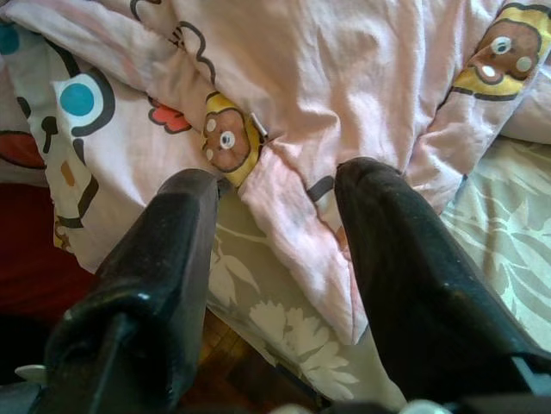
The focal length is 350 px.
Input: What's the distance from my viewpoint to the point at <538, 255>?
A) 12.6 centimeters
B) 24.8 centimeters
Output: B
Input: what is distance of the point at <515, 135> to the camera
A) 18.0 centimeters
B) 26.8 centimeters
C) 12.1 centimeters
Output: B
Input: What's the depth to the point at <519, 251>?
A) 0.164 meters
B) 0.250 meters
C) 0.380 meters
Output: B
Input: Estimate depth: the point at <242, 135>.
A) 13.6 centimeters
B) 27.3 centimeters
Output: B
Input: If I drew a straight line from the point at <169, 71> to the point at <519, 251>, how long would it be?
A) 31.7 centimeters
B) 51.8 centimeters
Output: A
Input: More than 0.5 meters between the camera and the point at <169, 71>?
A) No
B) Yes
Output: A
